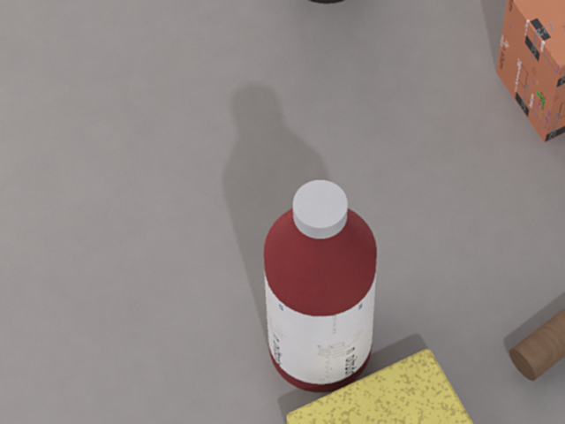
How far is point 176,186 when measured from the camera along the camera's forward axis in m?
1.252

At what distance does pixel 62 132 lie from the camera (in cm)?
127.3

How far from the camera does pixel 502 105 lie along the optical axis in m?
1.277

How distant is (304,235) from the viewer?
3.410ft

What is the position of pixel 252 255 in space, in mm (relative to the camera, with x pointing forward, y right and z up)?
(1226, -20, -29)

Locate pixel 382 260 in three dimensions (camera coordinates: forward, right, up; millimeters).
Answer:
(1223, 66, -32)

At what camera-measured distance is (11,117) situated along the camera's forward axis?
1.280 meters

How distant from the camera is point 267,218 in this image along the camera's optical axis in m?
1.239

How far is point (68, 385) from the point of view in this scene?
3.888ft

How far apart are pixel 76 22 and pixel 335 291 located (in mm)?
360

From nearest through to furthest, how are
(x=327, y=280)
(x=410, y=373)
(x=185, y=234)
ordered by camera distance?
(x=327, y=280), (x=410, y=373), (x=185, y=234)

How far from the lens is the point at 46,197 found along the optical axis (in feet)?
4.101

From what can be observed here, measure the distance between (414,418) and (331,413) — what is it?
0.051 m

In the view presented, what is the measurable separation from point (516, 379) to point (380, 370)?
0.304 ft

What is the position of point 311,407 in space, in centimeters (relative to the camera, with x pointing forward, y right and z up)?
(114.2, 1.8, -12.0)

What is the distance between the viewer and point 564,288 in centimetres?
121.1

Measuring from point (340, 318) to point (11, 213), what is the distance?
0.275 metres

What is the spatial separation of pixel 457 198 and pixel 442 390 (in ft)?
0.510

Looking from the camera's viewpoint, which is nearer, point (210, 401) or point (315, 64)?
point (210, 401)

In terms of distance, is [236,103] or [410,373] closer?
[410,373]

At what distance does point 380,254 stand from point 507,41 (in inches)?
6.58

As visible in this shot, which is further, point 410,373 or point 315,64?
point 315,64

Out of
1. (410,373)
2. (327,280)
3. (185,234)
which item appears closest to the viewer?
(327,280)
